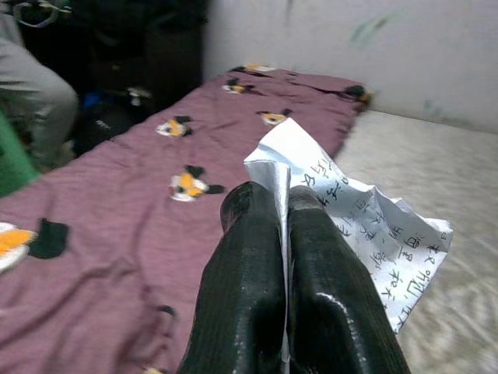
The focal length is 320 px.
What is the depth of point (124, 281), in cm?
46.4
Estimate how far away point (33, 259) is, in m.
0.541
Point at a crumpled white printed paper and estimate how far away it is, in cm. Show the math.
Pixel: (350, 214)
Endpoints: (279, 124), (428, 284)
Span in the image = √((428 − 279)² + (284 − 124)²) = 219 px
True span ≈ 7.8 cm
Depth = focal length × true span / span in the image = 320 × 7.8 / 219 = 11.4 cm
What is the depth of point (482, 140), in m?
1.062
